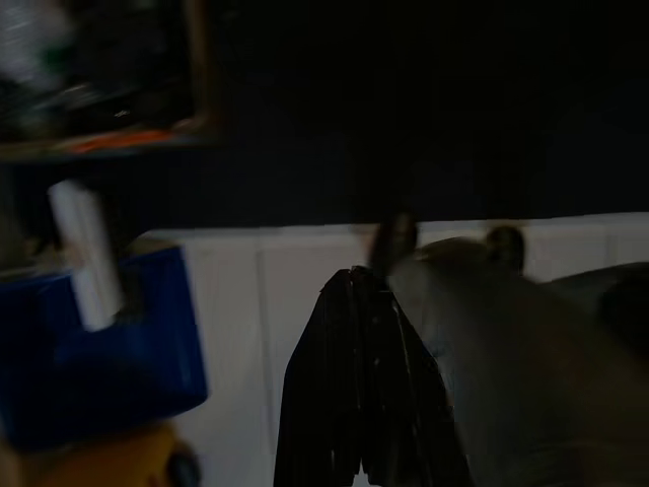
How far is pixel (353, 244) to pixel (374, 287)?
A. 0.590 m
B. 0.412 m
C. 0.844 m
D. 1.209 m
A

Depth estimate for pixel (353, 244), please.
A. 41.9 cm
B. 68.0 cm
B

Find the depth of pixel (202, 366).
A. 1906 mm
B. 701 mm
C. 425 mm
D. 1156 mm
B

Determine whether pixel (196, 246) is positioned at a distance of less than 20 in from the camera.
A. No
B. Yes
A

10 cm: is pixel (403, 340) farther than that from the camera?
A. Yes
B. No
B

